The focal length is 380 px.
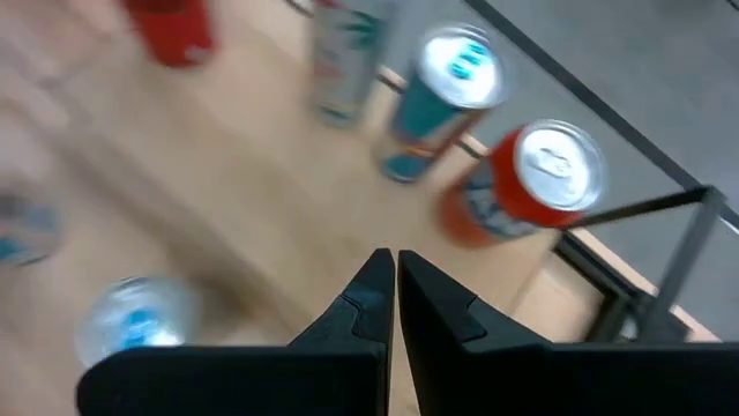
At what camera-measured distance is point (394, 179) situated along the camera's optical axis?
320 millimetres

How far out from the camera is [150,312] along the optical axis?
0.621ft

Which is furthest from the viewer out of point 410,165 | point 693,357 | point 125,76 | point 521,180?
point 125,76

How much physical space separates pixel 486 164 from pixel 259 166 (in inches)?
7.00

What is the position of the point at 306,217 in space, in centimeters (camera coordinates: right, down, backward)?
(-4.8, 1.1, -30.2)

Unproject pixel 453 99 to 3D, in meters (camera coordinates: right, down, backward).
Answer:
(0.045, -0.054, -0.195)

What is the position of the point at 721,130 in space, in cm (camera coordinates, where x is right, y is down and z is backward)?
(151.7, -31.8, -158.5)

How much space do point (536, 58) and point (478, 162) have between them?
153.0 centimetres

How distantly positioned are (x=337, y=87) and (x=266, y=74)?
9.9cm

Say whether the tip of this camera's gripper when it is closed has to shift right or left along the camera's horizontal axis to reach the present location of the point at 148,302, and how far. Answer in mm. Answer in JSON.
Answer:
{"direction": "left", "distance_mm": 122}

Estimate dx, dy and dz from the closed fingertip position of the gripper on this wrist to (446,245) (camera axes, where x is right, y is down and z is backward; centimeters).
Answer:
(5.7, 1.6, -20.6)

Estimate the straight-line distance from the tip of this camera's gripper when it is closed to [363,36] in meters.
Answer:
0.150

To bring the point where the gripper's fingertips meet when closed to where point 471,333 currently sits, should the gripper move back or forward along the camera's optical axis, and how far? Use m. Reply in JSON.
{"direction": "back", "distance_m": 0.048}

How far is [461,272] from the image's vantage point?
31.3cm

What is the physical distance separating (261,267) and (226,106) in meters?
0.138

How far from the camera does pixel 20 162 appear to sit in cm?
31.9

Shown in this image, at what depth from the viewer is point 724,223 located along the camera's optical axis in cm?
147.5

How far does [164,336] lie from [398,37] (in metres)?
1.458

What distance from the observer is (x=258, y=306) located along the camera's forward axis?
1.055ft

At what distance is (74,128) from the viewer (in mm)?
333

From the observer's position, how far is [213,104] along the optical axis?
1.024 ft

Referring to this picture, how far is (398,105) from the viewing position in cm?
24.1

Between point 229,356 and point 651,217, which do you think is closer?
point 229,356

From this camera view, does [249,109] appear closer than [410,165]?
No

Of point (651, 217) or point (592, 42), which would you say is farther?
point (592, 42)

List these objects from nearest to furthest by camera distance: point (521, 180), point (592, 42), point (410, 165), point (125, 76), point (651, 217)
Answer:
point (521, 180) → point (410, 165) → point (125, 76) → point (651, 217) → point (592, 42)

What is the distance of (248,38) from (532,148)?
0.854ft
